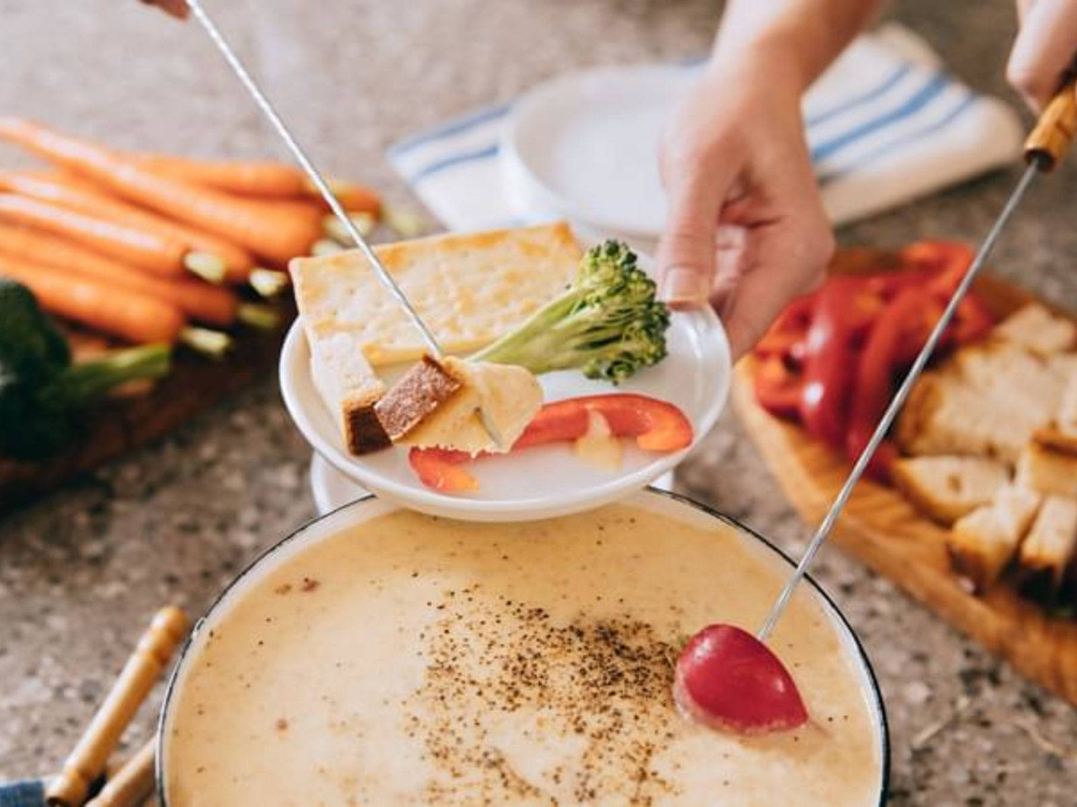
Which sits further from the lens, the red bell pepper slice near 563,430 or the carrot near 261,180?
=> the carrot
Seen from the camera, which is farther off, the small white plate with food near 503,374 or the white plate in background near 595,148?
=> the white plate in background
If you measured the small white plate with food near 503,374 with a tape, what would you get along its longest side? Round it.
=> 0.17 m
